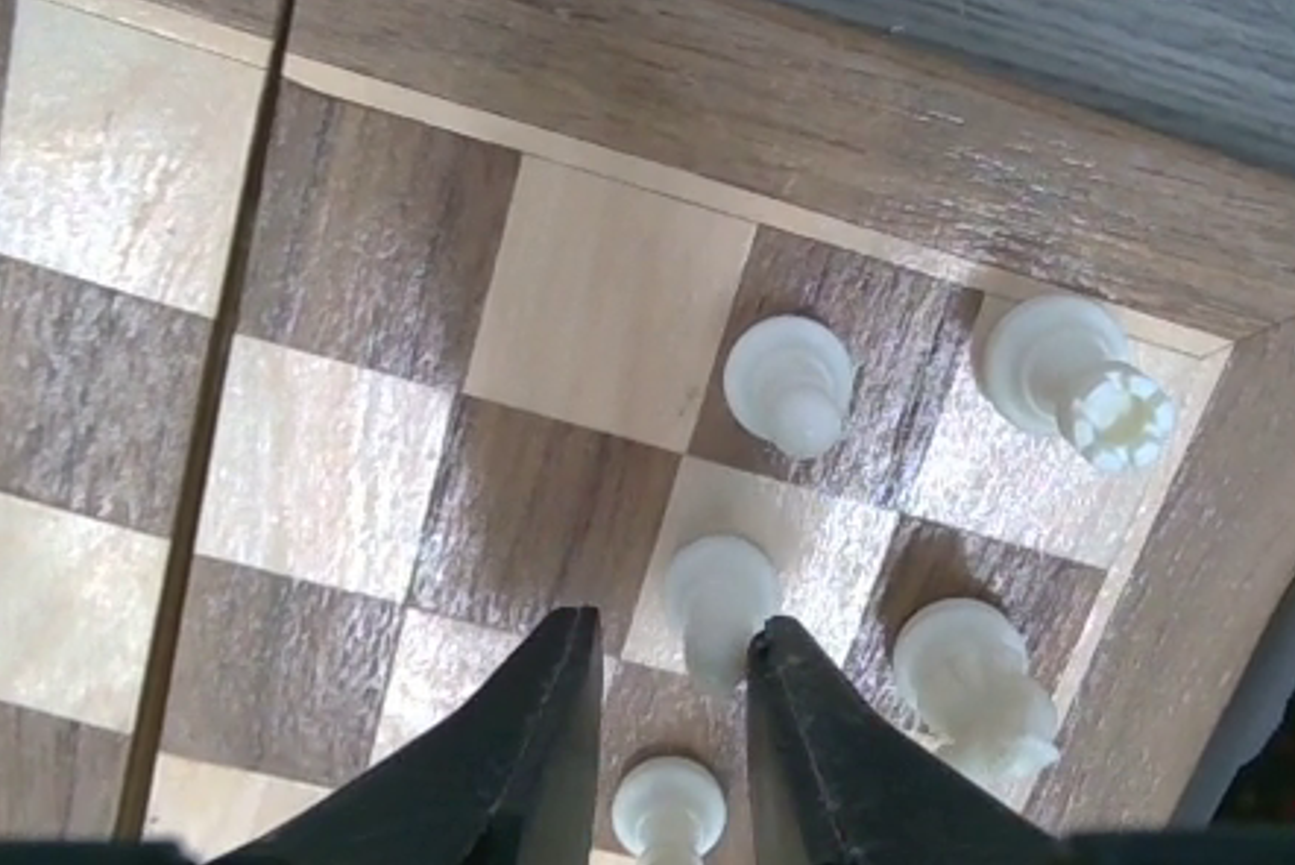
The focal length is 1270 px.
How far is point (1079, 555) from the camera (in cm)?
17.0
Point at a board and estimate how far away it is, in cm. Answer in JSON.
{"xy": [344, 473], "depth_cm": 16.2}
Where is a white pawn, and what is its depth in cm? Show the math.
Location: (669, 831)
Edge pixels: (616, 838), (719, 838)
Span in pixels = 719 − 616 = 103 px
Actual span ≈ 1.4 cm
Distance from the camera = focal length × actual span / span in pixels = 1270 × 1.4 / 103 = 17.3 cm
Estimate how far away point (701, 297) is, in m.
0.156
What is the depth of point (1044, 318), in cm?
15.2
